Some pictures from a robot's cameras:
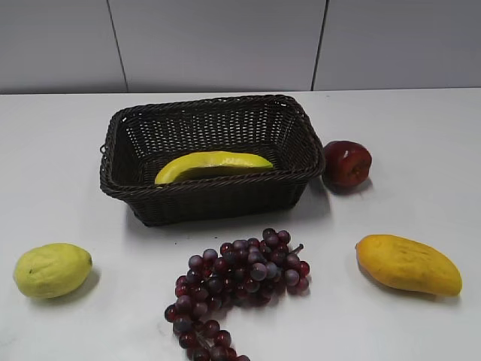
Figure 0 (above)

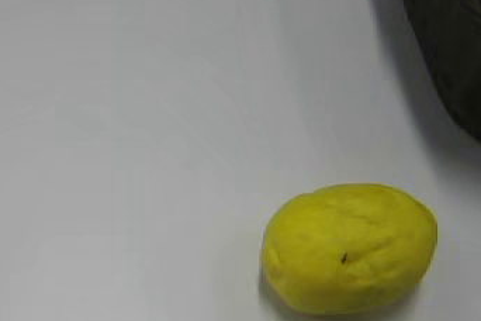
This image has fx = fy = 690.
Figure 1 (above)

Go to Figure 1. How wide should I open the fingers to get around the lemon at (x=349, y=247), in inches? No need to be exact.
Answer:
3 inches
